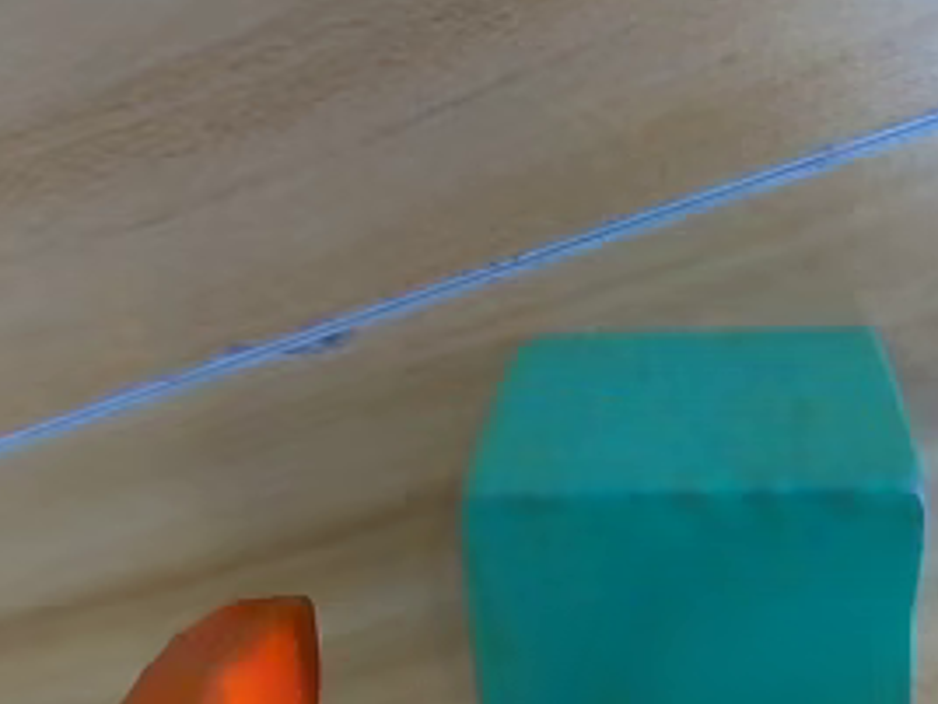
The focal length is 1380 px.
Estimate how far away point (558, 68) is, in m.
0.139
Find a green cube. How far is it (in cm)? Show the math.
Pixel: (694, 506)
Edge pixels: (470, 590), (915, 590)
Size in the image = 915 - 470 = 445 px
Physical size ≈ 3.9 cm
Depth = focal length * physical size / size in the image = 1380 * 3.9 / 445 = 12.1 cm
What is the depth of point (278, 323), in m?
0.154
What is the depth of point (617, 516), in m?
0.118
